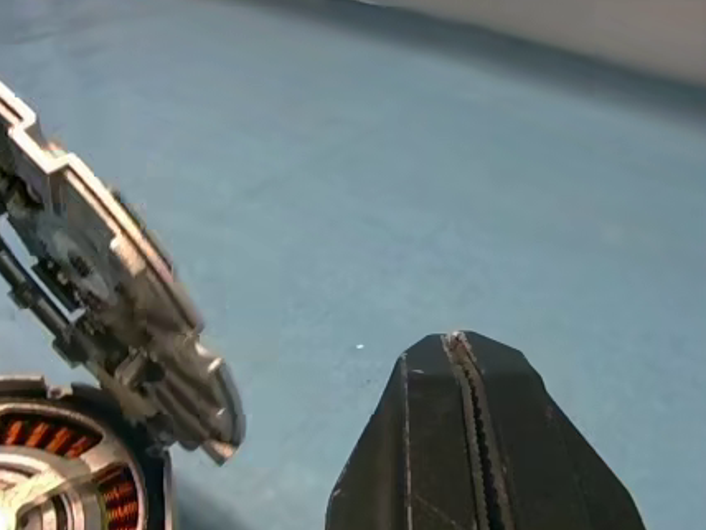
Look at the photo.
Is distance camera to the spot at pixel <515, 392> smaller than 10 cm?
Yes
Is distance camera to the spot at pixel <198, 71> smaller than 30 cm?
No
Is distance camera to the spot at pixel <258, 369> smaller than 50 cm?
Yes
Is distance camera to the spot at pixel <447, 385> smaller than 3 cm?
No
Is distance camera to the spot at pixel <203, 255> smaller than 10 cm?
No
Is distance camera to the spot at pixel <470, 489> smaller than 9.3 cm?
Yes
